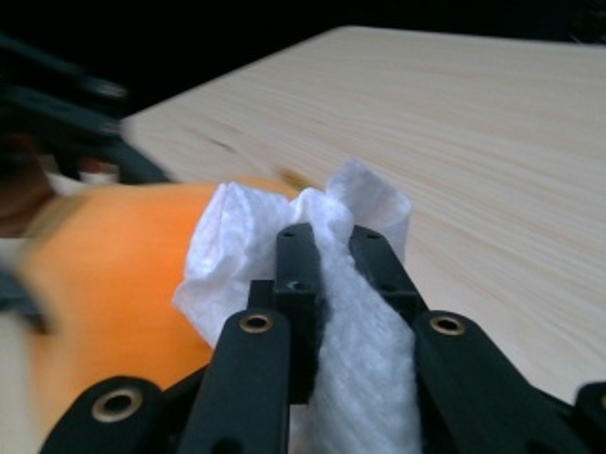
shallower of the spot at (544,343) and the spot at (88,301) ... The spot at (88,301)
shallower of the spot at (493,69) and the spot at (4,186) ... The spot at (4,186)
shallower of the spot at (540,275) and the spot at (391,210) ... The spot at (391,210)
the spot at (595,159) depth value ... 0.27 meters
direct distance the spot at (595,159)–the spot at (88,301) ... 0.30 meters
